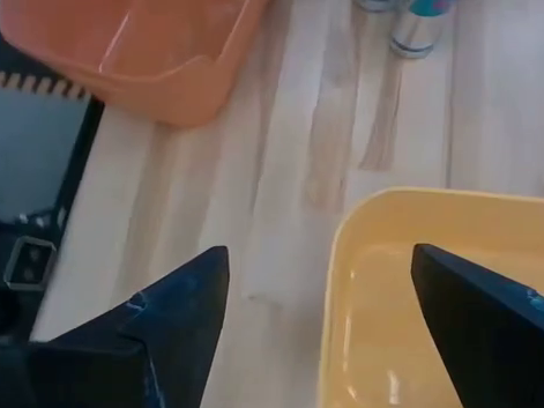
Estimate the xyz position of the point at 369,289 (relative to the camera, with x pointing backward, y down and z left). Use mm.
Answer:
(-336, 77, -88)

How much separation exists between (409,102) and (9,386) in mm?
405

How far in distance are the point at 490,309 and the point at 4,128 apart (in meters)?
0.507

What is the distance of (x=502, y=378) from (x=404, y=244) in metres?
0.283

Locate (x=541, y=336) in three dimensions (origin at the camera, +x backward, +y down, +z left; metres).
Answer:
(-0.058, 0.021, -0.044)

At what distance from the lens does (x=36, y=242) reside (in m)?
0.353

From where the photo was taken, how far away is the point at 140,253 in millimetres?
375

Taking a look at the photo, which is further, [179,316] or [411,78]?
[411,78]

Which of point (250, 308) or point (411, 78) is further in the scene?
point (411, 78)

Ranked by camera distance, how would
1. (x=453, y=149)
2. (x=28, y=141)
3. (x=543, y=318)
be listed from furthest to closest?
1. (x=28, y=141)
2. (x=453, y=149)
3. (x=543, y=318)

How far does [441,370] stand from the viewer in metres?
0.311

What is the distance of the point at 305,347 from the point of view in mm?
334

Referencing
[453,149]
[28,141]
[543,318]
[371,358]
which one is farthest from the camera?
[28,141]

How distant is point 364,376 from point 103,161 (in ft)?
1.094

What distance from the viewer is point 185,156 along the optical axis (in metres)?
0.397

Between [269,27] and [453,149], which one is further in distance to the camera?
[269,27]

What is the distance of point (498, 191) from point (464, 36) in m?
0.179

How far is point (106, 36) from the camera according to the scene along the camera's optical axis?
440 mm

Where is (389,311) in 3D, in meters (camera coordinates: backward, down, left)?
(-0.329, 0.096, -0.105)

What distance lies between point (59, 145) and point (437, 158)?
0.398 meters

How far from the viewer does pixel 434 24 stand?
0.352m

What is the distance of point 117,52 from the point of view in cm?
44.0

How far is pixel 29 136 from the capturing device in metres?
0.425
